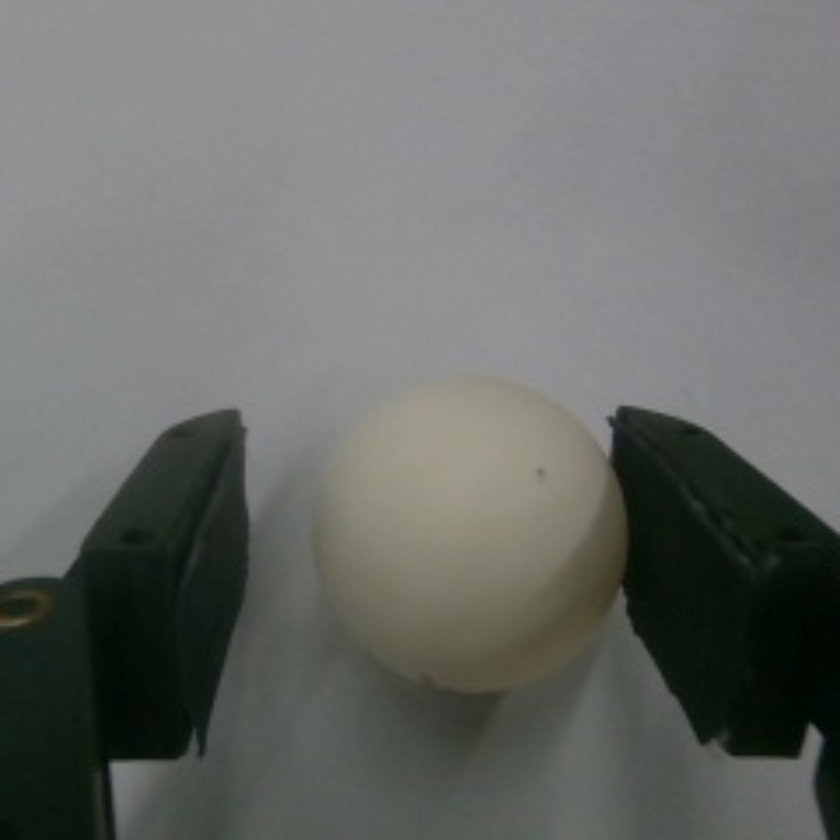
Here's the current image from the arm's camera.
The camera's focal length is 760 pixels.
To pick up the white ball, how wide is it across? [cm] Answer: 3.2
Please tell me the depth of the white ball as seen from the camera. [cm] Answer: 8.5
